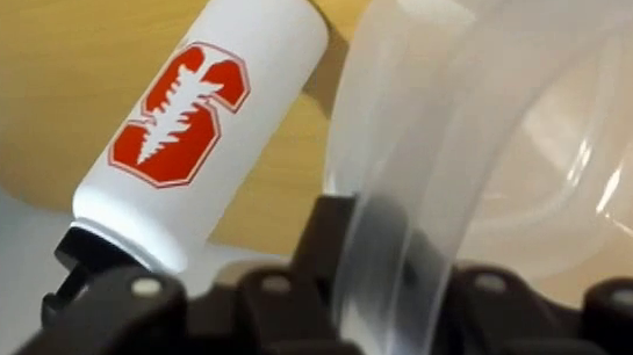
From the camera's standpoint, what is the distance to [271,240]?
1017 millimetres

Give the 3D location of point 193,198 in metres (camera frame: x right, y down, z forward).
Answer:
(-0.075, 0.013, 0.517)

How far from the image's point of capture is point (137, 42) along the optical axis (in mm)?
777

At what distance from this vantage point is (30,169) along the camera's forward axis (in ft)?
4.633

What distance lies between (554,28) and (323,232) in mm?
49

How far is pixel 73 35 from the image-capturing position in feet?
2.767

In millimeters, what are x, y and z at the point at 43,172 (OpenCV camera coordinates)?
(-456, -8, 1379)

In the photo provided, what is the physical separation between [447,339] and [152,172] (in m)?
0.400

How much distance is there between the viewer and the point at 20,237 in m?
1.346

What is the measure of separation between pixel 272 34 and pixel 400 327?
44.2 cm

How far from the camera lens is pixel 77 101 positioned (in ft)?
3.320

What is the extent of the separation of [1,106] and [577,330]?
1173 millimetres

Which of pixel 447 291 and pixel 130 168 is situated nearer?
pixel 447 291

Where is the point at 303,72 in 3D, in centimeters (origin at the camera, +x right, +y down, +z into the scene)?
(-1.0, -7.2, 58.6)

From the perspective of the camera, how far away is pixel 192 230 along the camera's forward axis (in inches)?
20.36

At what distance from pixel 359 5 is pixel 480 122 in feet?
1.427

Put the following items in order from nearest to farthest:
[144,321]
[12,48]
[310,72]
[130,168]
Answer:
[144,321]
[130,168]
[310,72]
[12,48]

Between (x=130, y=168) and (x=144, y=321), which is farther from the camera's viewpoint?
(x=130, y=168)

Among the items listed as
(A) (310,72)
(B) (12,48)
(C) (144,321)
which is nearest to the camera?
(C) (144,321)

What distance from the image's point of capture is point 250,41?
0.557 metres

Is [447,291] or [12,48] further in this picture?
[12,48]

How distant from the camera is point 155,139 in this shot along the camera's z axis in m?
0.520
